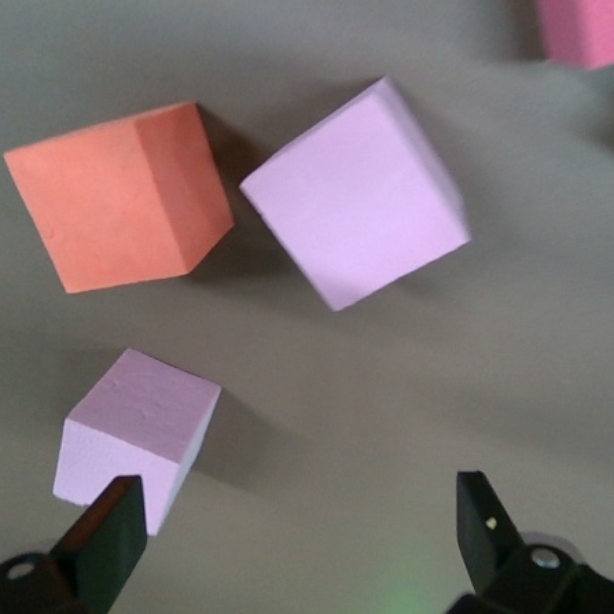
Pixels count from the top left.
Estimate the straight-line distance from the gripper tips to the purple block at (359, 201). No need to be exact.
Looks like 9 centimeters.
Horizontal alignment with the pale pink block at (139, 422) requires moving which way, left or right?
Going by the photo, left.
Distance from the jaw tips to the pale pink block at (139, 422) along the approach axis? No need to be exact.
Approx. 11 centimeters.
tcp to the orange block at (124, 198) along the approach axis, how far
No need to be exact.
About 5 centimeters, forward only.
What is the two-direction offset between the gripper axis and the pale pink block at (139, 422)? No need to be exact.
Move the gripper 9 centimeters to the left and 2 centimeters down.
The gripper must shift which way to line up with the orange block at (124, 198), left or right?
Going by the photo, left.
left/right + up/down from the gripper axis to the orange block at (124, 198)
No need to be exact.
The sideways and vertical offset from the gripper's axis to the orange block at (124, 198) is 7 centimeters to the left and 9 centimeters up.
